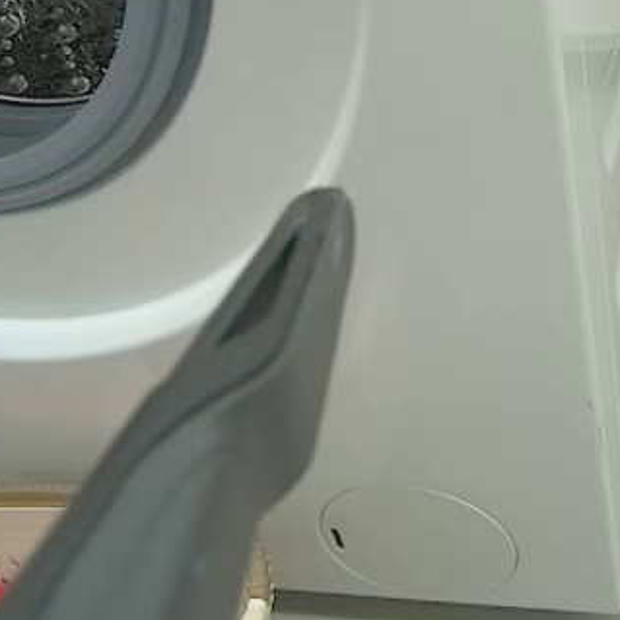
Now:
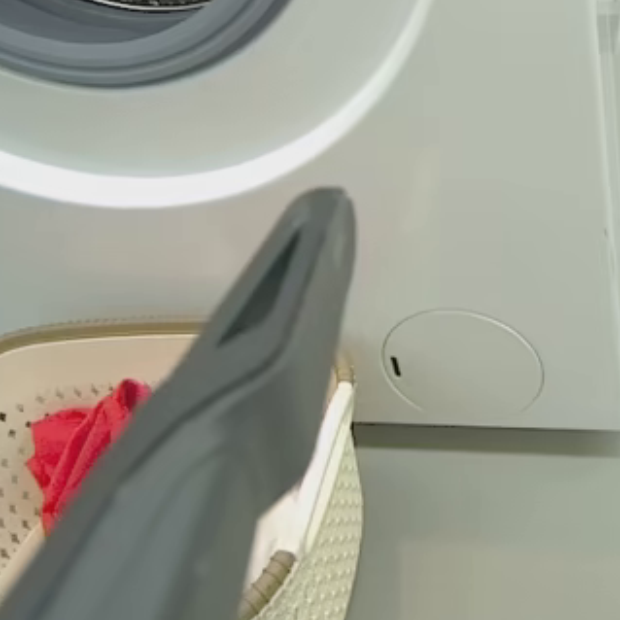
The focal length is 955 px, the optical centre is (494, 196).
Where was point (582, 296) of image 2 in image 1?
[562, 468]
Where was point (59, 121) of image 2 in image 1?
out of view
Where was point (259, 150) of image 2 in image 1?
[153, 291]
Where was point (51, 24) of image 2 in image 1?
out of view
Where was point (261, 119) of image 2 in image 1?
[152, 255]
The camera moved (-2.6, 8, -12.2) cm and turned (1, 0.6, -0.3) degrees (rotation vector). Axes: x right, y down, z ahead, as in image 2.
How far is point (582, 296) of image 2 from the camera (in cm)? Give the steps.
Match in image 1: (562, 468)
Lens distortion: small
With the camera's turn undone = (562, 468) rotated by (-1, -0.6, 0.3) degrees = (551, 486)
Shift in y = 486 - 296 = 190 px
Pixels from centre = 486 - 196 = 290 px
Depth = (focal length * move down - pixels from centre * move ahead) / shift = (955 * 8 - 290 * (-12.2)) / 190 = (7640 - (-3538)) / 190 = 11178 / 190 = 58.8 cm
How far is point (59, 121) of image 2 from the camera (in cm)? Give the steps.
Match in image 1: out of view, so can't triangulate
Estimated depth ~ 58.6 cm
